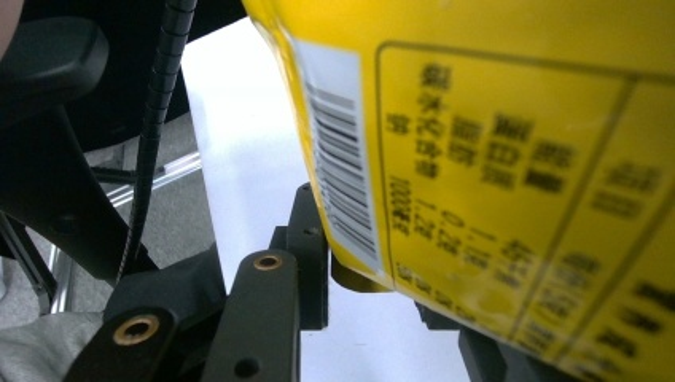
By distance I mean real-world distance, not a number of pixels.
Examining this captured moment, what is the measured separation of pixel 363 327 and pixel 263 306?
0.360 ft

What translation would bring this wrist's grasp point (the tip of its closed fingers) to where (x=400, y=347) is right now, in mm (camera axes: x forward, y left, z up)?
(40, -19, -63)

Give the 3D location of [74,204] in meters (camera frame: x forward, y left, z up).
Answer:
(0.281, 0.215, -0.011)

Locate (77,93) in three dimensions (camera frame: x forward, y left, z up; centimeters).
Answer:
(20.9, 15.8, 5.9)

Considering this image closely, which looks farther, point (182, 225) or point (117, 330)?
point (182, 225)

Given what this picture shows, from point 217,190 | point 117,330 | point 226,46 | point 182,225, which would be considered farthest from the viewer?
point 182,225

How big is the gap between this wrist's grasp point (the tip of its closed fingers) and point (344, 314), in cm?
7.6

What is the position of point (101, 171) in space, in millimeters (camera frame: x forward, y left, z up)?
(1181, 810, 67)

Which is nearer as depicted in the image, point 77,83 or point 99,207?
point 77,83

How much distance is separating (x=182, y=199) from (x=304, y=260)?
115.7 centimetres

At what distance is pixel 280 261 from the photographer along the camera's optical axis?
0.251ft

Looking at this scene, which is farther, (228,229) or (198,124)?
(198,124)

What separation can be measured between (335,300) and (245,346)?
0.397ft

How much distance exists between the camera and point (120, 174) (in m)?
1.200

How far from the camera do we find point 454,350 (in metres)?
0.147

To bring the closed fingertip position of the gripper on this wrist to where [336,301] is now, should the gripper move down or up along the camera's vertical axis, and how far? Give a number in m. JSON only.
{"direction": "down", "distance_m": 0.048}

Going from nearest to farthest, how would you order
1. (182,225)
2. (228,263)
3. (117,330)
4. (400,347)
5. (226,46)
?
(117,330)
(400,347)
(228,263)
(226,46)
(182,225)

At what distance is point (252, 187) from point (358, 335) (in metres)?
0.117

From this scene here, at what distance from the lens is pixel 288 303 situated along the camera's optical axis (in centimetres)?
6.4

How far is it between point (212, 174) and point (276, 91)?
0.278 ft

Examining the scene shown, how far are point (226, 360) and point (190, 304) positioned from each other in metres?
0.171

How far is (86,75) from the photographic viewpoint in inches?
8.23

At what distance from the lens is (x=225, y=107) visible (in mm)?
281

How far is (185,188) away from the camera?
1.152m

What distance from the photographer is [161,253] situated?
40.57 inches

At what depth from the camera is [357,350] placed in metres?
0.156

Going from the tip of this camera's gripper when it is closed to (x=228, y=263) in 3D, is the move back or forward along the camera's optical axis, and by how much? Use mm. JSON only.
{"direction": "forward", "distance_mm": 87}
